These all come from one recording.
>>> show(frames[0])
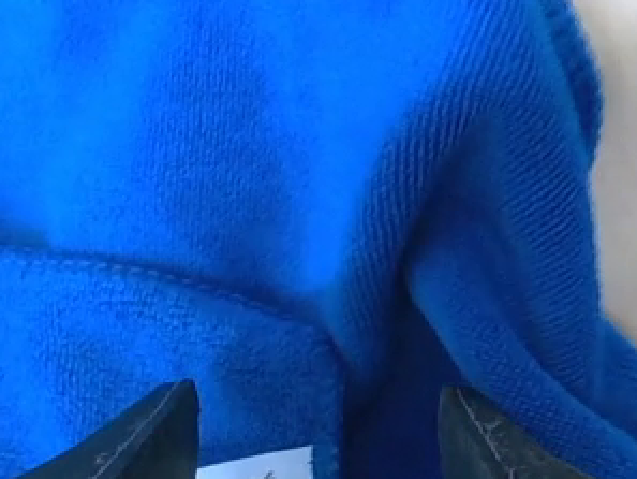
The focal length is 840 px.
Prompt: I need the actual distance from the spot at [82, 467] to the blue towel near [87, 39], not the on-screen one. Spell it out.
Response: four inches

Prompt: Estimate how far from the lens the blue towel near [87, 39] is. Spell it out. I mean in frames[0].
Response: six inches

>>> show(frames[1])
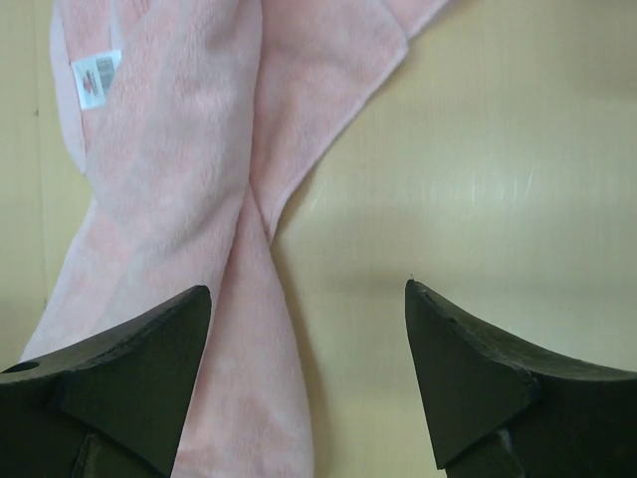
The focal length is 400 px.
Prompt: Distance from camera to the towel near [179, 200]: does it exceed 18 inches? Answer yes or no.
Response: no

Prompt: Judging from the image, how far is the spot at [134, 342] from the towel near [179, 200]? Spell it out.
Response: five inches

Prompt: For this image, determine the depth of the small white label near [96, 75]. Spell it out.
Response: ten inches

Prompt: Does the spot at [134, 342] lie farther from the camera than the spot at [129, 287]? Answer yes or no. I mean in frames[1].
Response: no

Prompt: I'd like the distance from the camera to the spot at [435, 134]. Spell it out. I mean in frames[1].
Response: nine inches

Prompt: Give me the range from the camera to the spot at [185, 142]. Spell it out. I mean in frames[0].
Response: six inches

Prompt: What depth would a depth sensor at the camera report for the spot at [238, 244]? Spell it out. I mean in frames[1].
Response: nine inches

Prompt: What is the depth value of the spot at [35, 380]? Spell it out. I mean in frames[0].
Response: seven inches

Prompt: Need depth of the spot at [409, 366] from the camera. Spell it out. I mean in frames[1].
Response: nine inches

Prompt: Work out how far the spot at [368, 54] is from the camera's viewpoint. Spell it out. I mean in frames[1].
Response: nine inches

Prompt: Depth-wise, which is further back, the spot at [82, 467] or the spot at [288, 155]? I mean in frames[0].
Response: the spot at [288, 155]

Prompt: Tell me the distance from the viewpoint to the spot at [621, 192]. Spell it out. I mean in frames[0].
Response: six inches

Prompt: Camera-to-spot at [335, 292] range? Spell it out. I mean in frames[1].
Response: ten inches

